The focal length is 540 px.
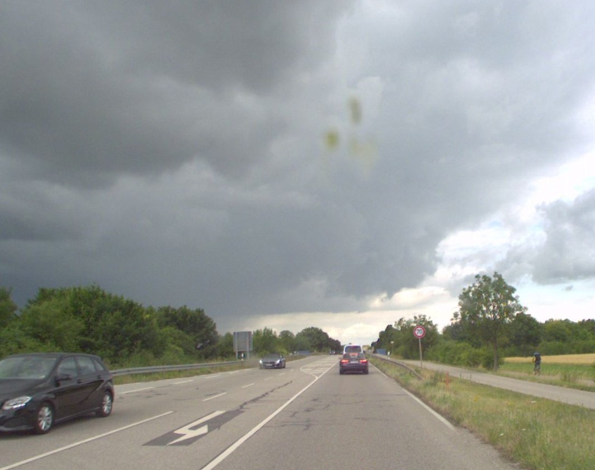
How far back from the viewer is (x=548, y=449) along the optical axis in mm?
6423

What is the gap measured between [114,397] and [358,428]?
6616 mm

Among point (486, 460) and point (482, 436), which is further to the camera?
point (482, 436)

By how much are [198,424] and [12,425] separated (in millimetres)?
3429

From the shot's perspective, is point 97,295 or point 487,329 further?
point 97,295

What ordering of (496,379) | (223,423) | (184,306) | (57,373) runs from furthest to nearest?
(184,306)
(496,379)
(57,373)
(223,423)

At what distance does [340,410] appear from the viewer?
1314 centimetres

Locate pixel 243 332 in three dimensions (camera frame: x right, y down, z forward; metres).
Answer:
(-5.59, 10.22, 57.53)

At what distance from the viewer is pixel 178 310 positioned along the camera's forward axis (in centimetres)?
7323

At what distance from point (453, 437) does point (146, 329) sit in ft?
121

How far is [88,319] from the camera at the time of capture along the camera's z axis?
42.5 m

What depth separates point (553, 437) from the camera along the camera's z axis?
7.28 m

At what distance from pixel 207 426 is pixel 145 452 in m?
2.77

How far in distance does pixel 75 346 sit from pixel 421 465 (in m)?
37.5

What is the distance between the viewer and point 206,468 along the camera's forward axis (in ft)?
22.2

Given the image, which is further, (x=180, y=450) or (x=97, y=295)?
(x=97, y=295)

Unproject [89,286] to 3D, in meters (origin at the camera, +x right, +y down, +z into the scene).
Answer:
(-15.77, 4.01, 43.03)

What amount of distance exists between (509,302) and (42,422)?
30619mm

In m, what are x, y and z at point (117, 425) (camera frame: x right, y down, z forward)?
(-3.75, 3.90, 11.11)

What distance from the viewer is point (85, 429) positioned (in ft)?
34.9

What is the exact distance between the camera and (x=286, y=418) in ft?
38.4

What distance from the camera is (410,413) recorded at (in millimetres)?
12104

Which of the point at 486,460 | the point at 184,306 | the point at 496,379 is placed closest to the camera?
the point at 486,460
